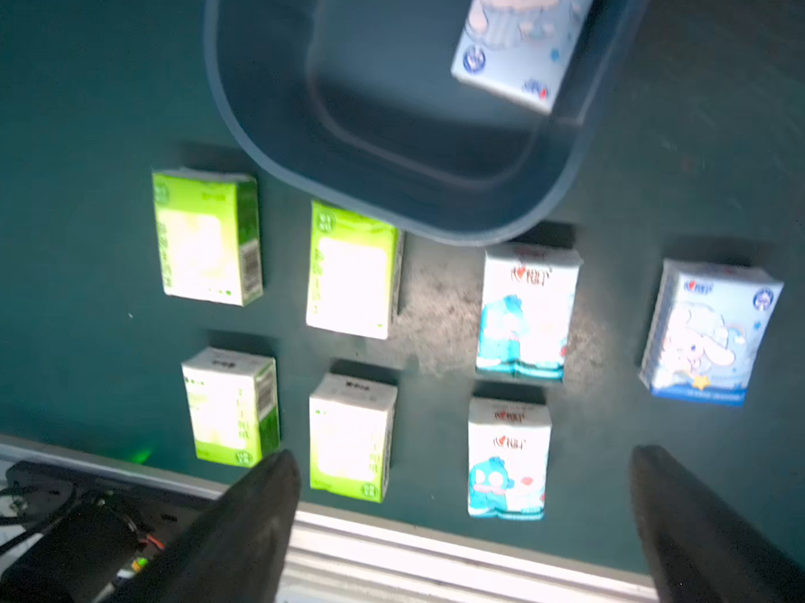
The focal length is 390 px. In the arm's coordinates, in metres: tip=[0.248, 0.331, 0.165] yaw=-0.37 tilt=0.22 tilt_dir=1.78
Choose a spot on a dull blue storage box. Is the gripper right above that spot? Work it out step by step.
Dull blue storage box: pixel (338, 11)
Going straight down, the gripper lands at: (487, 289)
Gap right in the image ~ -0.083 m
Gap up in the image ~ 0.136 m
Image right, in the arm's axes = (cos(yaw), sin(yaw)) = (cos(-0.37), sin(-0.37)) = (0.932, -0.362)
Image up, in the arm's axes = (-sin(yaw), cos(yaw)) = (0.362, 0.932)
Move = gap right * image right + gap up * image up = -0.083 * (0.932, -0.362) + 0.136 * (0.362, 0.932) = (-0.028, 0.157) m
Goal = tip + move = (0.248, 0.331) + (-0.028, 0.157) = (0.220, 0.488) m
Distance to move = sqrt((-0.028)**2 + 0.157**2) = 0.159 m
Lined up (within 0.02 m)? 0.159 >= 0.02, so no
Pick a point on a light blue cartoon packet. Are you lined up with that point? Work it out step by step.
Light blue cartoon packet: pixel (716, 302)
Going straight down, the gripper lands at: (487, 289)
Gap right in the image ~ 0.123 m
Gap up in the image ~ -0.003 m
Image right, in the arm's axes = (cos(yaw), sin(yaw)) = (cos(-0.37), sin(-0.37)) = (0.932, -0.362)
Image up, in the arm's axes = (-sin(yaw), cos(yaw)) = (0.362, 0.932)
Move = gap right * image right + gap up * image up = 0.123 * (0.932, -0.362) + (-0.003) * (0.362, 0.932) = (0.114, -0.047) m
Goal = tip + move = (0.248, 0.331) + (0.114, -0.047) = (0.362, 0.284) m
Distance to move = sqrt(0.114**2 + (-0.047)**2) = 0.123 m
Lined up (within 0.02 m)? 0.123 >= 0.02, so no
